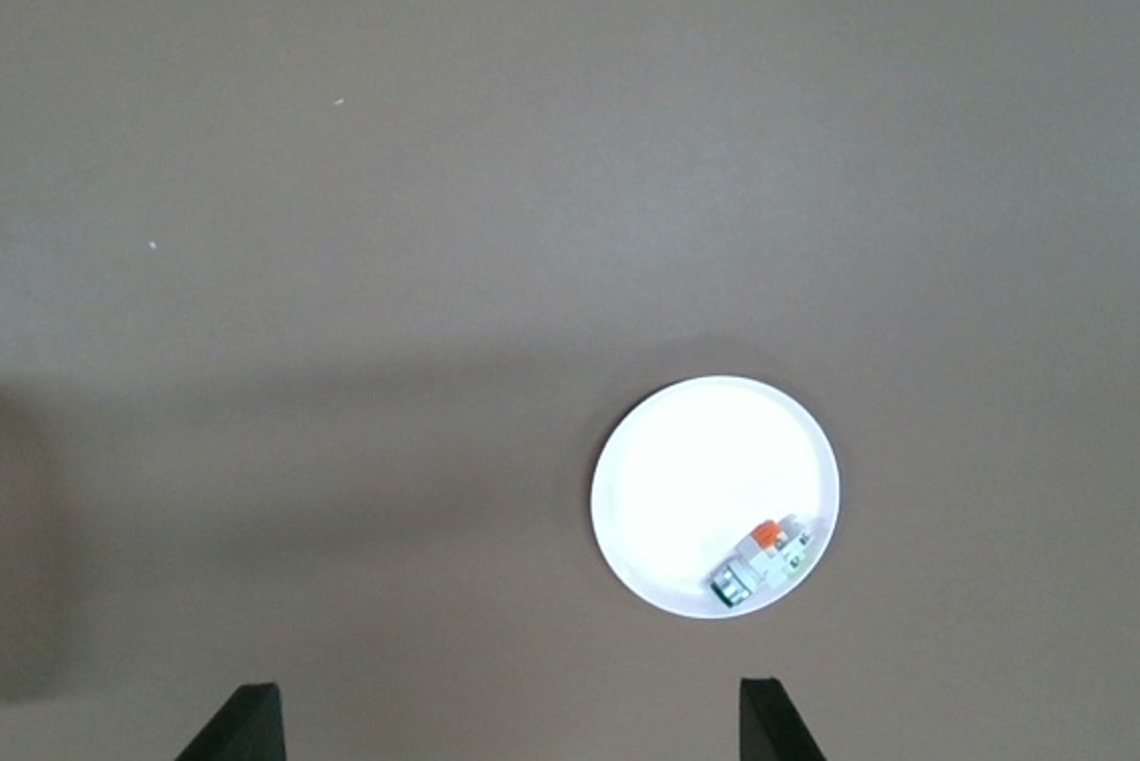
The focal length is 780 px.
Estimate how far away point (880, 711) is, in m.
0.626
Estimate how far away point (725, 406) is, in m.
0.575
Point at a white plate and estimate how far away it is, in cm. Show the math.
Pixel: (715, 454)
Endpoints: (591, 496), (837, 496)
Size in the image = 837 − 591 = 246 px
Real size ≈ 18.6 cm
Distance = focal length × real size / size in the image = 780 × 18.6 / 246 = 59.0 cm
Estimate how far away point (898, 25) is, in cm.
53.9
